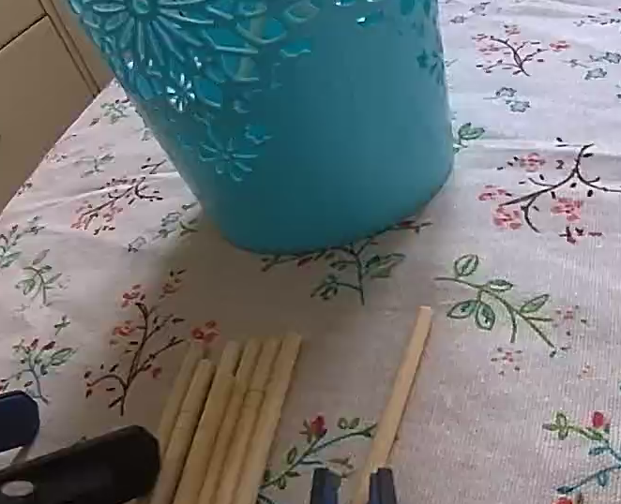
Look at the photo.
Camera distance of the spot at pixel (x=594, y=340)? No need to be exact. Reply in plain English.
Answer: Relative to the camera, the spot at pixel (x=594, y=340) sits at a depth of 5 inches.
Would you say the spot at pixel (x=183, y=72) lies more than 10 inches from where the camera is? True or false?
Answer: false
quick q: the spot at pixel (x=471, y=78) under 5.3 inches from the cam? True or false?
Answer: false
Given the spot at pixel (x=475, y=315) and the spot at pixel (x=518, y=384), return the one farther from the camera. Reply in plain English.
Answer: When the spot at pixel (x=475, y=315) and the spot at pixel (x=518, y=384) are compared by camera distance, the farther is the spot at pixel (x=475, y=315).
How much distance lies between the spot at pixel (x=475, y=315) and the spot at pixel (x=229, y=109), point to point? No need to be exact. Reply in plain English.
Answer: The distance separating the spot at pixel (x=475, y=315) and the spot at pixel (x=229, y=109) is roughly 4 inches.
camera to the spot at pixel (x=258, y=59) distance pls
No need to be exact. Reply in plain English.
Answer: From the viewpoint of this photo, the spot at pixel (x=258, y=59) is 6 inches away.
